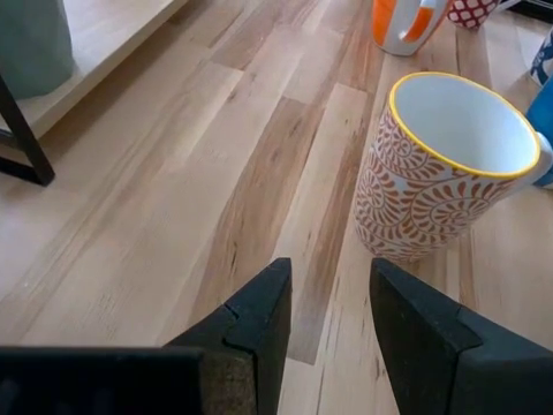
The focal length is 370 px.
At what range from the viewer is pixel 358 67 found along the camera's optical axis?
16.13 inches

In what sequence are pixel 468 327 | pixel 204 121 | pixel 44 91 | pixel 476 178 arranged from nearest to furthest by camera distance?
pixel 468 327 → pixel 476 178 → pixel 44 91 → pixel 204 121

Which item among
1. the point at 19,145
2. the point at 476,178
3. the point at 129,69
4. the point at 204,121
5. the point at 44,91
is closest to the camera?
the point at 476,178

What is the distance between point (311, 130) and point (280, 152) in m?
0.04

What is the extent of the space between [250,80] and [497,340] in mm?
346

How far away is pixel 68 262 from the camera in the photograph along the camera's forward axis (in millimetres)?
232

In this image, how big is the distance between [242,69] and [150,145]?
0.14 m

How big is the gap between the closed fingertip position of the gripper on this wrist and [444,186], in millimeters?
107

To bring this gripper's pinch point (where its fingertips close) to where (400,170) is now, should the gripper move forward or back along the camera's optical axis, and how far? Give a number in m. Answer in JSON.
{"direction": "forward", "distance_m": 0.088}

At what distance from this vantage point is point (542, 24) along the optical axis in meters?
0.56

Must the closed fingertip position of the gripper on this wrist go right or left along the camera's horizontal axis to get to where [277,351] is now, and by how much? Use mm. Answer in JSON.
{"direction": "left", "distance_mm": 17}

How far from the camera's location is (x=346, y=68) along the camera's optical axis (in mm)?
404

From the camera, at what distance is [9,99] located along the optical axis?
209mm

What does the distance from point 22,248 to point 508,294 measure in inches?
12.73

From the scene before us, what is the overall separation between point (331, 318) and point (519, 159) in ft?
0.47

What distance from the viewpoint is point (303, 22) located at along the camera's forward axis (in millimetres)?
453

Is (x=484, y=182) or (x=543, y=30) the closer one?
(x=484, y=182)

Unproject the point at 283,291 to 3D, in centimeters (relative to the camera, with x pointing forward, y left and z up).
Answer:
(8.4, -0.2, -1.9)

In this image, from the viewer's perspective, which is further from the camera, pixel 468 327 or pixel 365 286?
pixel 365 286

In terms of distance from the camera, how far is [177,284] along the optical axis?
0.23 meters

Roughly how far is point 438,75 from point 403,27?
0.726 ft

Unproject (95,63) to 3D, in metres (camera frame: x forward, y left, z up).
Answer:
(0.278, 0.131, 0.104)

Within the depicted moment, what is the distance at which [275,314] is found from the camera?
0.243 feet

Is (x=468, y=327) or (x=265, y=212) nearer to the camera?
(x=468, y=327)

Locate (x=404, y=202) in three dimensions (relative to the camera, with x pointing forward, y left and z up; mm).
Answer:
(207, -73, 3)

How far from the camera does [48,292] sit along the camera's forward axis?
219 millimetres

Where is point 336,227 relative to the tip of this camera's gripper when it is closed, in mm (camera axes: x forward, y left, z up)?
(165, -27, 5)
